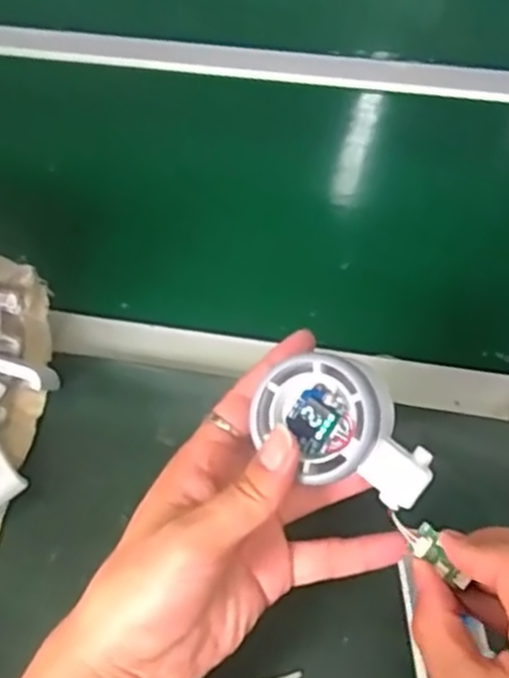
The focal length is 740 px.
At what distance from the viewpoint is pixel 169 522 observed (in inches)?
12.56

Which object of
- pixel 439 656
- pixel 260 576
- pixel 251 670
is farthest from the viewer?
pixel 251 670

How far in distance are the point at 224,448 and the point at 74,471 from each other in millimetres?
166

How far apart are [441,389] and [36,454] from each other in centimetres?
26.4

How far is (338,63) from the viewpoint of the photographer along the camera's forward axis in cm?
78.0

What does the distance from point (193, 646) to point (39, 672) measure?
0.209 feet

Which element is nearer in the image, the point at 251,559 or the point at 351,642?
the point at 251,559

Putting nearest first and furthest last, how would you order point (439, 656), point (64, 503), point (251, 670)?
point (439, 656)
point (251, 670)
point (64, 503)

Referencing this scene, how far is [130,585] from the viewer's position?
313 mm

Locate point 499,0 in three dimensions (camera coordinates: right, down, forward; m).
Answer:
(0.343, -0.475, 1.002)

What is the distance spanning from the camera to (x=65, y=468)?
481 mm

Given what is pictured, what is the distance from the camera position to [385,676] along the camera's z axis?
0.390m

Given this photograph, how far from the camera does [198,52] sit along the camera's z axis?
795 mm

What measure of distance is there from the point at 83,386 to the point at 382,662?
0.834 ft

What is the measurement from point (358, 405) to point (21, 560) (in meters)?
0.247

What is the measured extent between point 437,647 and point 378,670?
0.302 feet

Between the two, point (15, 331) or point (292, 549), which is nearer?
point (292, 549)

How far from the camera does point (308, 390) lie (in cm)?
33.3

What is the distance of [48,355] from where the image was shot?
1.715ft

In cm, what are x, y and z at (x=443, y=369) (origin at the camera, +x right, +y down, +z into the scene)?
(12.7, 2.0, 49.2)

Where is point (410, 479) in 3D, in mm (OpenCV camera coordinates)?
(70, 63, 330)

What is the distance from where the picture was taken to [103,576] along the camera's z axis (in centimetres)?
32.8

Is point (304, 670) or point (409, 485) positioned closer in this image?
point (409, 485)
